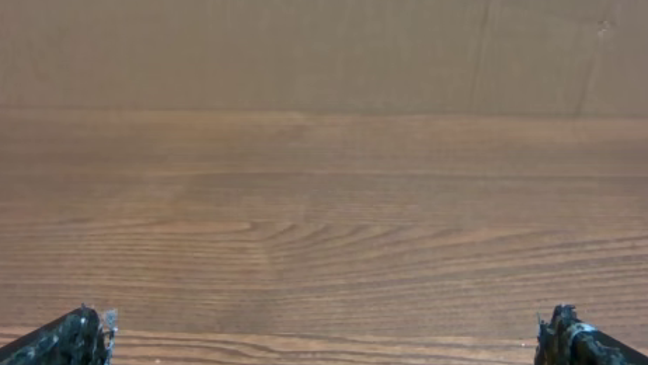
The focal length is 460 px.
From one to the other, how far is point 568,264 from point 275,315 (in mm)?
232

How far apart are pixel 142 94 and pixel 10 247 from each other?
0.302 metres

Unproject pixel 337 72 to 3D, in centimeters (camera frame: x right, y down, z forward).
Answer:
(1.7, -14.5, 59.6)

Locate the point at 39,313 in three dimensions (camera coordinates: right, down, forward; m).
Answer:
(-0.198, 0.091, 0.319)

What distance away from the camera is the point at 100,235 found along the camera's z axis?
15.50 inches

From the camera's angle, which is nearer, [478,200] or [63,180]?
[478,200]

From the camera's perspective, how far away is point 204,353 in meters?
0.291

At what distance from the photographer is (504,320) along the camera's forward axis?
31.1 centimetres

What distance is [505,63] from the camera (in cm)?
57.9

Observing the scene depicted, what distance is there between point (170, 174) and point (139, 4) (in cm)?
24.0

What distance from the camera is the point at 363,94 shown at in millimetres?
609

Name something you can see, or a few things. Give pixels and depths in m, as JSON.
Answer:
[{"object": "cardboard wall", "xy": [299, 4], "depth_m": 0.556}]

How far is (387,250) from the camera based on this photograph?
37.4 cm

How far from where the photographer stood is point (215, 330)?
0.306 meters

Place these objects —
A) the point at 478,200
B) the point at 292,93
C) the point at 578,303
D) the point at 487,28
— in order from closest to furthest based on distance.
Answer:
the point at 578,303
the point at 478,200
the point at 487,28
the point at 292,93

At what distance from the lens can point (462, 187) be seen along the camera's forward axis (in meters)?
0.456

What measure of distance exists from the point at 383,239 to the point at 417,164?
13.8cm

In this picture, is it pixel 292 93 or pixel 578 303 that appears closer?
pixel 578 303
